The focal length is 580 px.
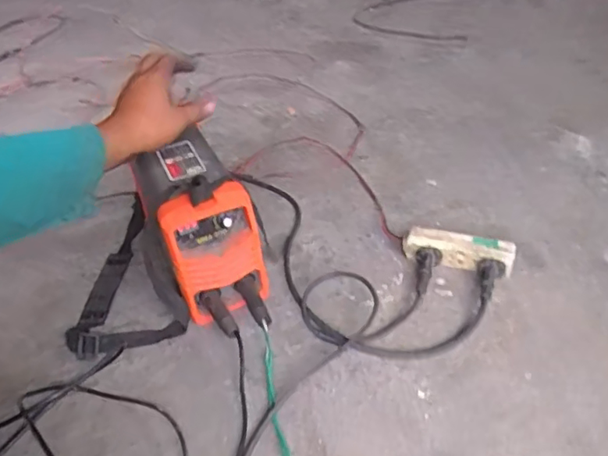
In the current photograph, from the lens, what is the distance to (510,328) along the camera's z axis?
26.95 inches

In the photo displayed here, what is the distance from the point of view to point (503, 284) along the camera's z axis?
0.73 metres

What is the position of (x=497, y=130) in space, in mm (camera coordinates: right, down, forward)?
(322, -162, 959)

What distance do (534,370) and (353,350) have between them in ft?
0.65

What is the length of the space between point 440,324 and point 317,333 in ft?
0.48

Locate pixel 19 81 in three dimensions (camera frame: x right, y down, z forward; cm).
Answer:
(-65.9, -33.9, 134.1)

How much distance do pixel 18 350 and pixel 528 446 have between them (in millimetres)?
585

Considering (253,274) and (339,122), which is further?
(339,122)

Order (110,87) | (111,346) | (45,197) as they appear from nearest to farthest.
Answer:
(45,197) < (111,346) < (110,87)

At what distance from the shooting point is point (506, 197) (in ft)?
2.84

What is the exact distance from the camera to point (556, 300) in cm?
71.5

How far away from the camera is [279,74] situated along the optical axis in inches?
47.79

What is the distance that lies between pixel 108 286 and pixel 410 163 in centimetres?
51.4

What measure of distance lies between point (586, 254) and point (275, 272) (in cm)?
41.2

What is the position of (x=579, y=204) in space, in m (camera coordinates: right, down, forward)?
(0.403, -0.035, 0.843)

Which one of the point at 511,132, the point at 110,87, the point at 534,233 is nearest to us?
the point at 534,233

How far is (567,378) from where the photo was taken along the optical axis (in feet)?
2.03

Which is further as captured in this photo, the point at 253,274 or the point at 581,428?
the point at 253,274

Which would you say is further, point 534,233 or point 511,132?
point 511,132

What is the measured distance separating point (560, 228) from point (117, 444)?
62.8cm

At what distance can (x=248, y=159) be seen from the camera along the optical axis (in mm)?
994

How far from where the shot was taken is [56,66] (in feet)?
4.59

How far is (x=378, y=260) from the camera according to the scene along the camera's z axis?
0.78m
